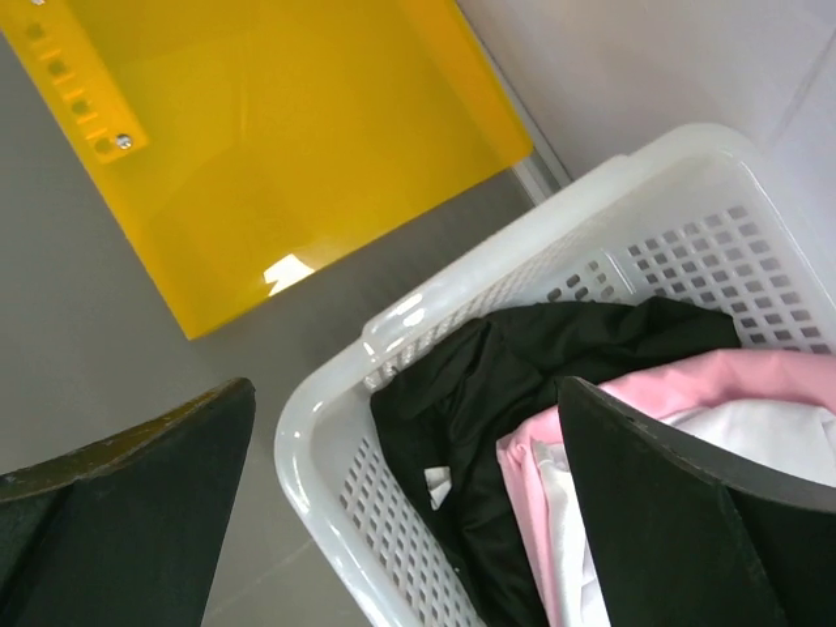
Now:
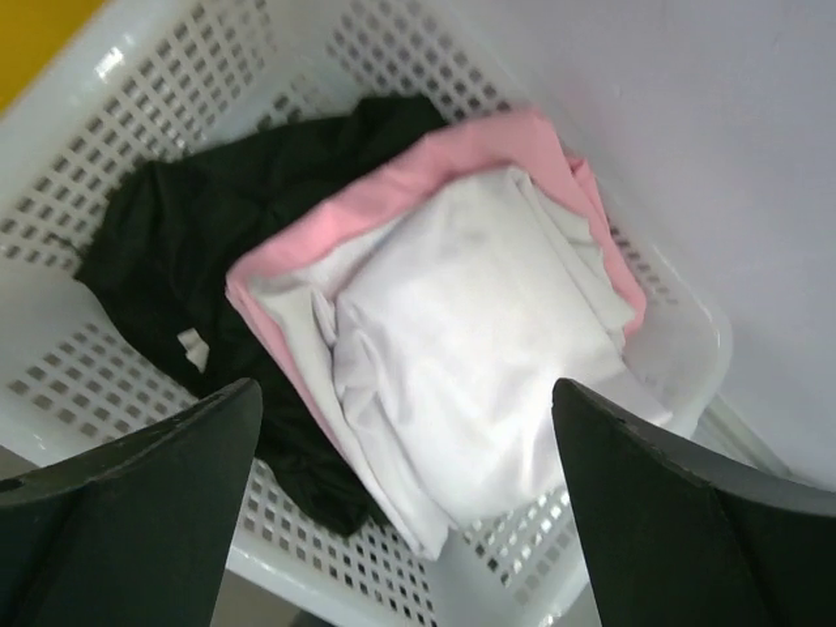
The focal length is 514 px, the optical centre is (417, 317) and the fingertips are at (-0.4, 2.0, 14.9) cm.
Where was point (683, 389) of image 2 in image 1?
out of view
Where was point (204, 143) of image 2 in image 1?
[506, 303]
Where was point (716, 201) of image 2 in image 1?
out of view
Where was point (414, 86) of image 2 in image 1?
[716, 302]
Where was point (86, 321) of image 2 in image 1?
[362, 437]
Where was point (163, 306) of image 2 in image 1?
[426, 439]
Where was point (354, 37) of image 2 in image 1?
[670, 248]
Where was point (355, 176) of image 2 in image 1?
[638, 368]
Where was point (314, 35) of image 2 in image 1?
[623, 236]
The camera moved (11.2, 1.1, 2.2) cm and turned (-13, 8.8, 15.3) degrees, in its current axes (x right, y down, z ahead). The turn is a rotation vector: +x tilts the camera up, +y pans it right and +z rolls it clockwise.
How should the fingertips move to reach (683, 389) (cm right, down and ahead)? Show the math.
Match in image 1: out of view, so can't triangulate
Depth: about 31.7 cm
Right of the camera: about 16.6 cm
Down from the camera: about 4.5 cm
From the fingertips = (right, down, depth) - fingertips = (16.6, 4.5, 31.7) - (-0.4, 2.0, 14.9) = (17.0, 2.5, 16.8) cm
Would closing now pinch that exact spot? no
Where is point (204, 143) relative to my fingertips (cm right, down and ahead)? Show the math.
Match in image 1: (506, 303)
Lens distortion: small
With the camera's turn undone = (506, 303) rotated by (13, -8.8, -15.3) degrees = (406, 172)
Shift in x = 406 - 204 = 202 px
Pixels from centre = 406 - 417 = -11 px
Depth = (focal length * move right - pixels from centre * move ahead) / shift = (514 * 11.2 - (-11) * 2.2) / 202 = (5756.8 - (-24.2)) / 202 = 5781 / 202 = 28.6 cm
Right of the camera: about -12.0 cm
Down from the camera: about -9.8 cm
From the fingertips = (right, down, depth) - fingertips = (-12.0, -9.8, 28.6) - (-0.4, 2.0, 14.9) = (-11.6, -11.8, 13.7) cm
Would closing now pinch that exact spot? no
